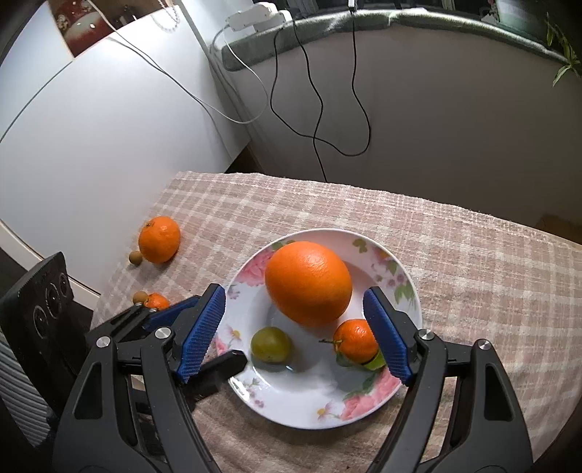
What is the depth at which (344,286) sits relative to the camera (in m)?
0.15

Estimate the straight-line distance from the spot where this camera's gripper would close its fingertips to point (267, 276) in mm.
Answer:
56

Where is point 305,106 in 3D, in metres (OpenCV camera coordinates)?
(0.031, -0.294, 0.476)

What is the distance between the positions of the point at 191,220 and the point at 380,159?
1.543ft

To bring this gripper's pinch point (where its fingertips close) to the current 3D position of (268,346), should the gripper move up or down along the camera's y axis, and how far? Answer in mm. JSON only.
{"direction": "down", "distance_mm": 60}

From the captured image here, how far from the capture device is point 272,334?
175mm

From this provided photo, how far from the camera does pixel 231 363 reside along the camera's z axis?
0.11 metres

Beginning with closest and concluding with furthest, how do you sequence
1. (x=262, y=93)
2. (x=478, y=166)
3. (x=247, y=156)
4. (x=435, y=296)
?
(x=435, y=296)
(x=478, y=166)
(x=262, y=93)
(x=247, y=156)

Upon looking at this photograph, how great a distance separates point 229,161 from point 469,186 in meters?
0.69

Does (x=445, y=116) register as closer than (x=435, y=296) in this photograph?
No

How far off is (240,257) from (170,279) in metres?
0.12

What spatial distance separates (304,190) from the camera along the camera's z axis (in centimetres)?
30.1

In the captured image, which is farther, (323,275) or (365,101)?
(365,101)

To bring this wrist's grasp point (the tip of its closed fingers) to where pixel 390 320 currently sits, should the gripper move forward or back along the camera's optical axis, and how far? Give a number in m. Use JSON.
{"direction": "back", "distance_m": 0.046}

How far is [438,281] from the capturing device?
179 mm

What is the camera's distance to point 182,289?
27.4 cm

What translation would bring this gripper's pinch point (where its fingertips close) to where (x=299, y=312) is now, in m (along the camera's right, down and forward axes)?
(0.005, 0.023, 0.026)

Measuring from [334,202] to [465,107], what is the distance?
367 millimetres

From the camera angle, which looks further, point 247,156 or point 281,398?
point 247,156

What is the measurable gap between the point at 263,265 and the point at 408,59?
43.6 centimetres

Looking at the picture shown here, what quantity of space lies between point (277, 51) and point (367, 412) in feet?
1.91

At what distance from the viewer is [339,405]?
129 mm

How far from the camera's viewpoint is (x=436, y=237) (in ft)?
0.66

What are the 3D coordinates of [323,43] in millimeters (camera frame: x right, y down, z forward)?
(62, -367, 325)

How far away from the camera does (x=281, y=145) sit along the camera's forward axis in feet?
2.10

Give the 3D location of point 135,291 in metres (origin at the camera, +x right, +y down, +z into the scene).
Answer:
(-0.264, 0.104, 0.299)

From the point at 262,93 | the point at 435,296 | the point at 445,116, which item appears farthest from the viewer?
the point at 262,93
